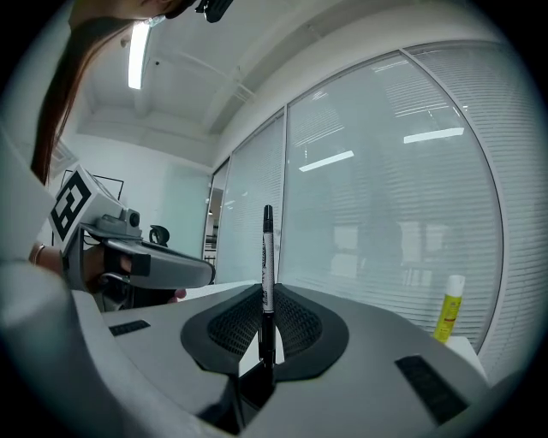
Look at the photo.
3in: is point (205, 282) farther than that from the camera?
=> yes
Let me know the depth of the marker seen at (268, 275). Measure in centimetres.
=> 10.6
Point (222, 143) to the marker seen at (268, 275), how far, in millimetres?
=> 2849
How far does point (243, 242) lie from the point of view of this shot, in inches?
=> 44.3
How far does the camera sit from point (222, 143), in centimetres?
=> 225.6
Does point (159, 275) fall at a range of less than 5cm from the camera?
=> no
